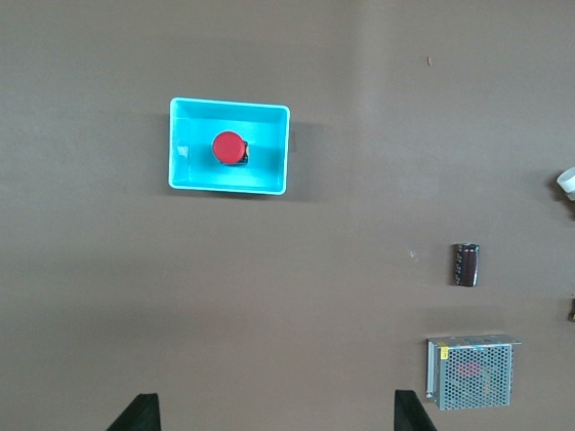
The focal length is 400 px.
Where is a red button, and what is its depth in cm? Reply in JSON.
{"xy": [228, 148], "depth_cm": 47.7}
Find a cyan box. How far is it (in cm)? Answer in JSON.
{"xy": [177, 165], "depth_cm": 50.8}
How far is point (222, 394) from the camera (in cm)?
59.7
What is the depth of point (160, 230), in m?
0.560
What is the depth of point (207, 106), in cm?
49.2
